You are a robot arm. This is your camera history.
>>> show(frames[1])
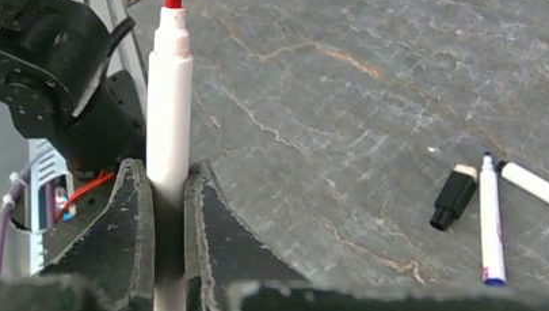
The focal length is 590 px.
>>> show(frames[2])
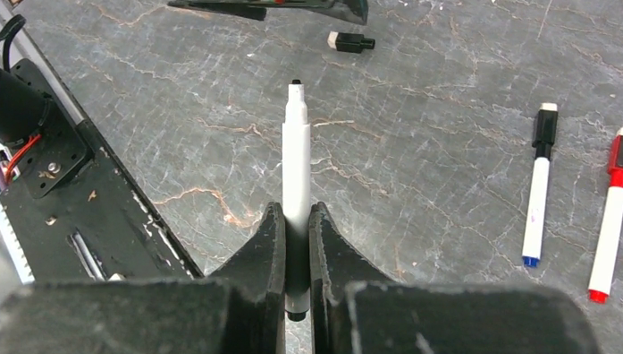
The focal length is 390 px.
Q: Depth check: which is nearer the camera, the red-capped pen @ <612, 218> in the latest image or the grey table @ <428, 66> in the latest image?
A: red-capped pen
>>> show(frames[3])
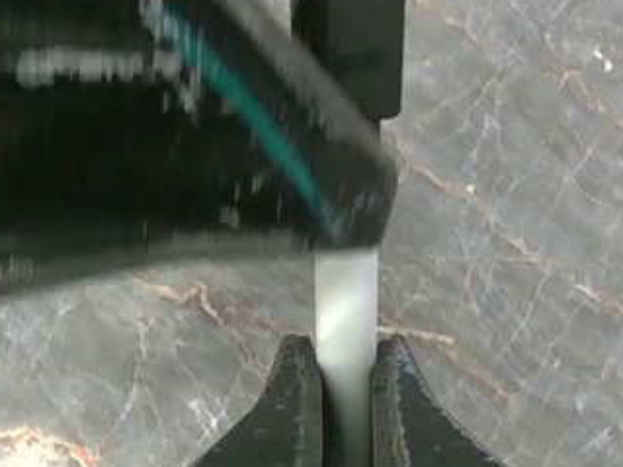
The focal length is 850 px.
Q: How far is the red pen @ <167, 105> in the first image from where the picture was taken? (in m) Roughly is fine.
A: 0.12
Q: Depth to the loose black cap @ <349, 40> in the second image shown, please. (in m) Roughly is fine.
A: 0.33
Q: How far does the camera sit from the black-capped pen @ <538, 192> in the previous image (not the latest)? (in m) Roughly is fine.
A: 0.25
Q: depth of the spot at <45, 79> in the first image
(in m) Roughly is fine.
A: 0.37
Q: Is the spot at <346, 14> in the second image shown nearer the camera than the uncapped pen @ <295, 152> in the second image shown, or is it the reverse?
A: uncapped pen @ <295, 152> in the second image shown
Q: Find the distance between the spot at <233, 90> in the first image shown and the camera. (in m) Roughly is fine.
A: 0.48
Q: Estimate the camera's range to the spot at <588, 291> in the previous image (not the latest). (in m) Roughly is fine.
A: 0.23
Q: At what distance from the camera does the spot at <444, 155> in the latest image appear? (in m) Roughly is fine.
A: 0.31
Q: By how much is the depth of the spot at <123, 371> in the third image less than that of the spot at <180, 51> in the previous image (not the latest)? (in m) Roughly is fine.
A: 0.11
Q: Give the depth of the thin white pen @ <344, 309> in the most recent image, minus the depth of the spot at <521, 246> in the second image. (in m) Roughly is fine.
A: -0.13
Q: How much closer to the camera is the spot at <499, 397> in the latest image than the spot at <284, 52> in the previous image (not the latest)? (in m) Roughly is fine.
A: 0.08
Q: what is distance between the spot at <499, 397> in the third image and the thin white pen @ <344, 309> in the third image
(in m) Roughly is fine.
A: 0.18
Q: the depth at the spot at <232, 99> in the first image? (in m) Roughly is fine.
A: 0.48
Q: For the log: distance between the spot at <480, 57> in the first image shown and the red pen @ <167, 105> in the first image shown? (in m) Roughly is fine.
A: 0.34
